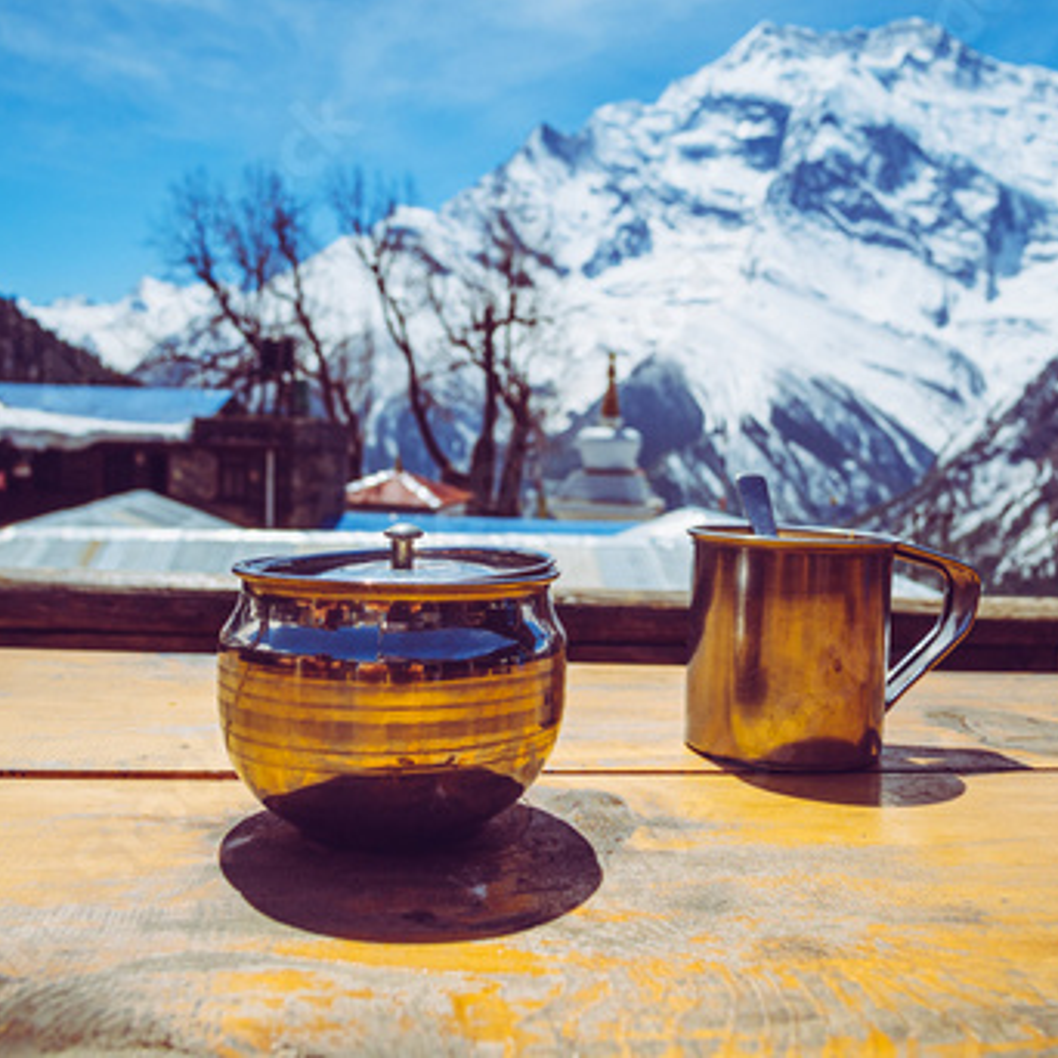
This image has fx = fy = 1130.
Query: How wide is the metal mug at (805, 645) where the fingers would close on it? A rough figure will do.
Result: ~12 centimeters
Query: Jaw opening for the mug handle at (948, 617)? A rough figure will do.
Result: ~4 centimeters
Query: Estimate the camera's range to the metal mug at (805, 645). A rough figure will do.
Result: ~43 centimeters
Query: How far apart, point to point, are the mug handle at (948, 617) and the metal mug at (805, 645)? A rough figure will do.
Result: ~7 centimeters
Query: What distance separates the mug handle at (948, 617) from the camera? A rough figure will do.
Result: ~46 centimeters
